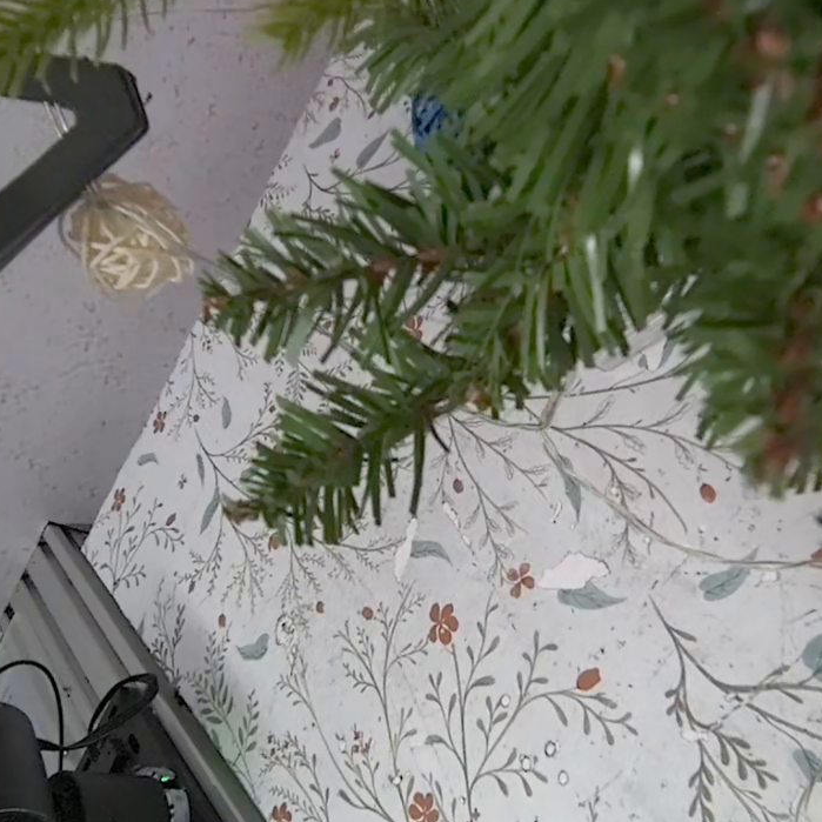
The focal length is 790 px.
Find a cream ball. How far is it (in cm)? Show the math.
Location: (127, 247)
Edge pixels: (85, 271), (174, 206)
Size in pixels = √((174 − 85)² + (271 − 206)²) = 110 px
True size ≈ 2.8 cm
Distance from the camera = focal length × true size ÷ size in pixels = 790 × 2.8 ÷ 110 = 20.1 cm
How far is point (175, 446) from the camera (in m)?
0.577
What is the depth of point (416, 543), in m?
0.404
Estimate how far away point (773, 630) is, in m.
0.285
